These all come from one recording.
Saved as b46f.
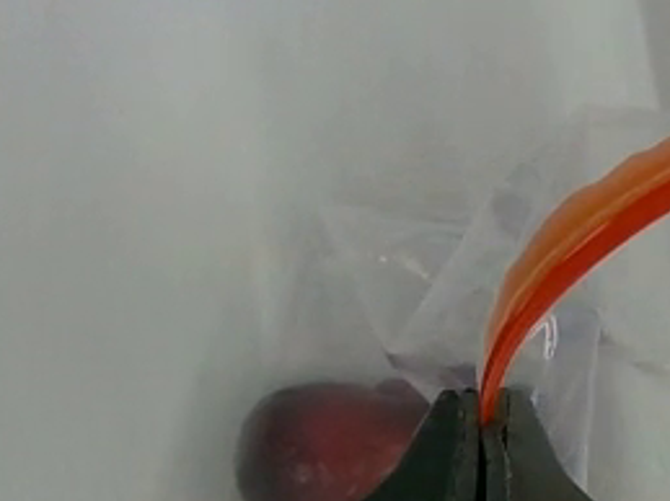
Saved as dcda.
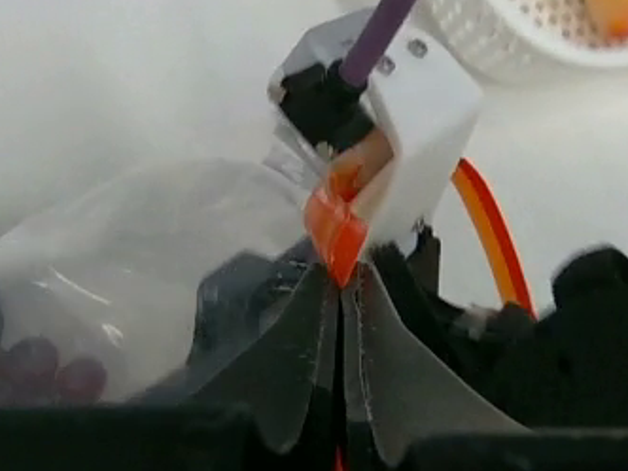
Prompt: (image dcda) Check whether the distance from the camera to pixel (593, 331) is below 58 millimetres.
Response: no

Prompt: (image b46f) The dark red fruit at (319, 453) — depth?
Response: Close to 298 millimetres.

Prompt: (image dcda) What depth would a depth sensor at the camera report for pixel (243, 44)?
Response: I'd say 396 millimetres.

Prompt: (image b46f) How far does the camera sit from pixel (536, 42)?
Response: Estimated at 392 millimetres.

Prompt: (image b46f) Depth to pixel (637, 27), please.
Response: About 410 millimetres.

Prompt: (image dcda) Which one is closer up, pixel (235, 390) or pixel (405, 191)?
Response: It's pixel (235, 390).

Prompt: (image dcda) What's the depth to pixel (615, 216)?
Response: Looks like 444 millimetres.

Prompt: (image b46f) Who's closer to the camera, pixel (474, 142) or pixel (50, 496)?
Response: Pixel (50, 496) sits closer.

